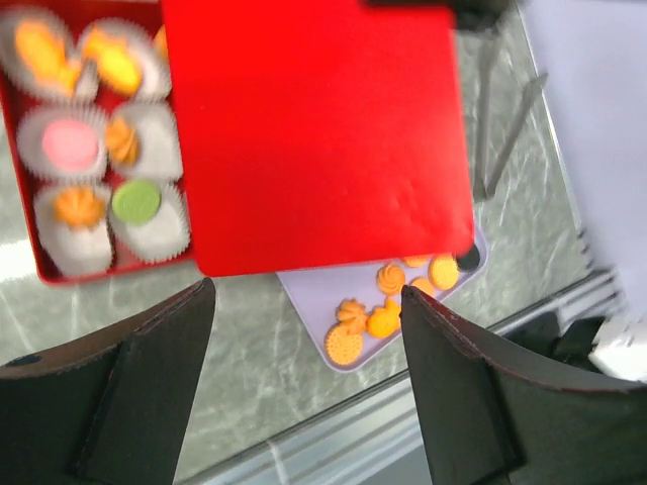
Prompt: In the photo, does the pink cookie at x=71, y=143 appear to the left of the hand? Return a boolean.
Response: true

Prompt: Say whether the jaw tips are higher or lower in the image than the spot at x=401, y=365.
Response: higher

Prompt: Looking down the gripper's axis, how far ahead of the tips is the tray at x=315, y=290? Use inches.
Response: 7.0 in

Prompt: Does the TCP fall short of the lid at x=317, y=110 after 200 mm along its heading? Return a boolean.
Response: false

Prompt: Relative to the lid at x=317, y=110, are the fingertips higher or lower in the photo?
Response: lower

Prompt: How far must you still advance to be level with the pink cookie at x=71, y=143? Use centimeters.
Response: 22.6 cm

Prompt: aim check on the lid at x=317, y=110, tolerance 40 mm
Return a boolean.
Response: true

